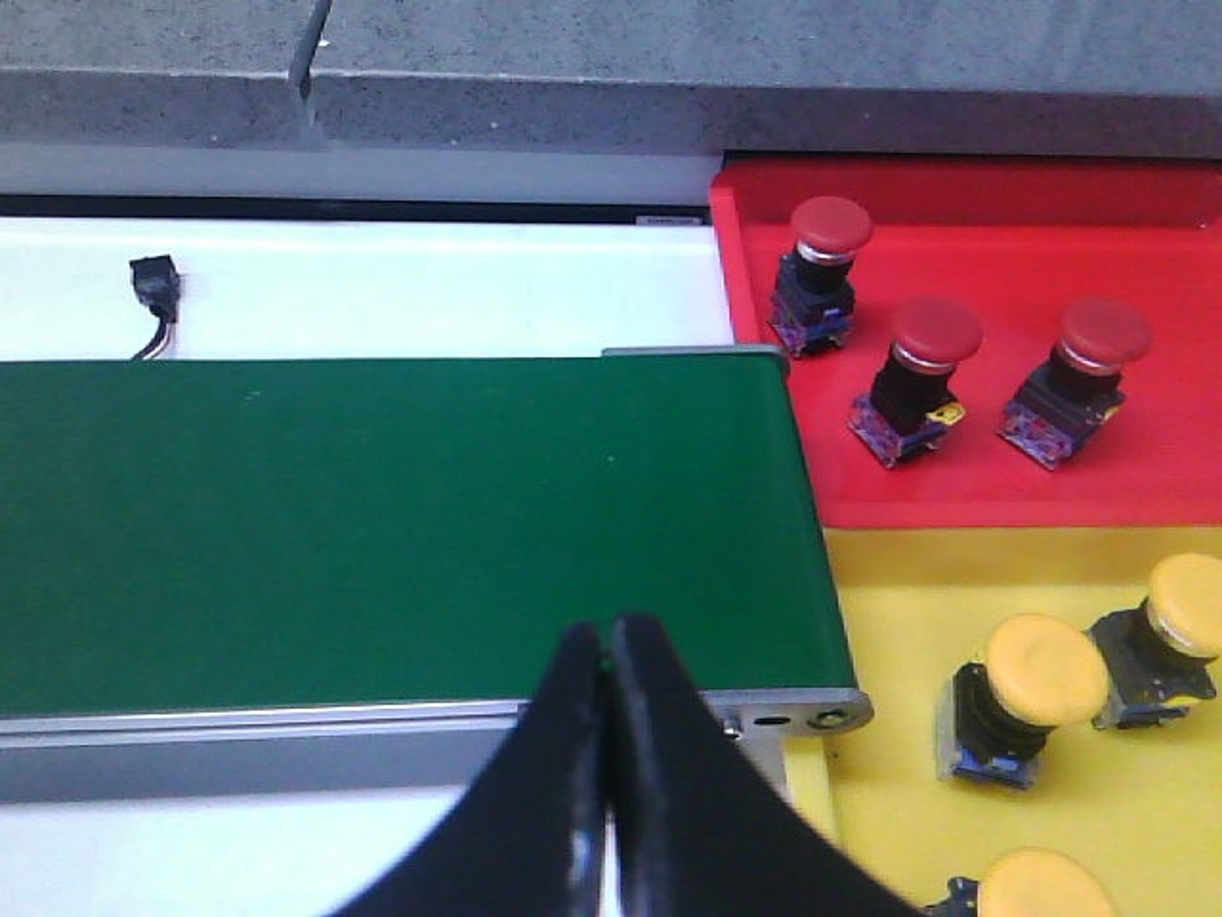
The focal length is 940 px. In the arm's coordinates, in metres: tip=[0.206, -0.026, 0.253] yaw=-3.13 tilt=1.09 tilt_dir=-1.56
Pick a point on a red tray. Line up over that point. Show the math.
Red tray: pixel (993, 488)
Where the gripper would land: below the image
Offset right in the image ≈ 0.175 m
Offset up in the image ≈ 0.219 m
Image right, in the arm's axes = (cos(yaw), sin(yaw)) = (cos(-3.13), sin(-3.13)) = (-1.000, -0.012)
Image up, in the arm's axes = (-sin(yaw), cos(yaw)) = (0.012, -1.000)
Move = offset right · image right + offset up · image up = 0.175 · (-1.000, -0.012) + 0.219 · (0.012, -1.000) = (-0.172, -0.221) m
Goal = tip + move = (0.206, -0.026) + (-0.172, -0.221) = (0.034, -0.247) m
Distance to move = √((-0.172)² + (-0.221)²) = 0.280 m
Lined up already (within 0.02 m)? 0.280 ≥ 0.02, so no
